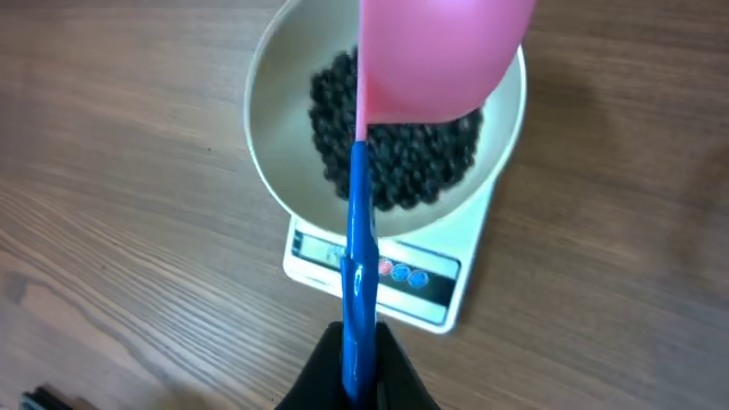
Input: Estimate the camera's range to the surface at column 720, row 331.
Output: roughly 23.9 centimetres
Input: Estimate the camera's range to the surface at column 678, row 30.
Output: roughly 24.8 centimetres
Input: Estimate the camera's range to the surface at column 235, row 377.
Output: roughly 36.6 centimetres
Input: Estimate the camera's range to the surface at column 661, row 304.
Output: roughly 25.0 centimetres
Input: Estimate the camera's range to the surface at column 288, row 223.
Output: roughly 34.7 centimetres
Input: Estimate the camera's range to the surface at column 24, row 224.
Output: roughly 47.9 centimetres
